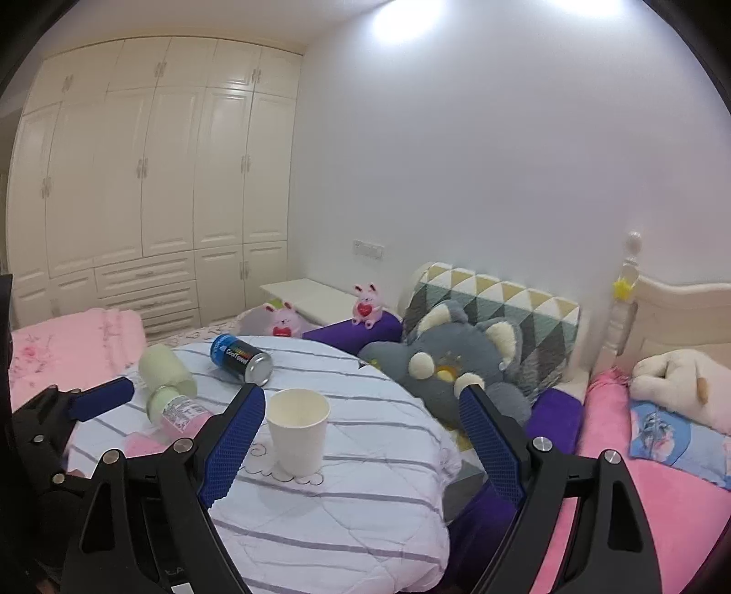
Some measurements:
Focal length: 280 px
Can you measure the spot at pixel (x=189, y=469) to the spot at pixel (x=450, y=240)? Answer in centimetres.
126.3 cm
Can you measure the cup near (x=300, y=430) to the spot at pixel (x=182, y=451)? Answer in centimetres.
19.8 cm
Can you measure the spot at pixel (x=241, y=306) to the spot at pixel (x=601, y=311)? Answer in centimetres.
230.1 cm
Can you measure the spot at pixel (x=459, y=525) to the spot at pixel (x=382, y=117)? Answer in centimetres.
173.1 cm
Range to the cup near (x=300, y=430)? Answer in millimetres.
251 mm
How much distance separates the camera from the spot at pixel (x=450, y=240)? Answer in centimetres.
118.5 cm
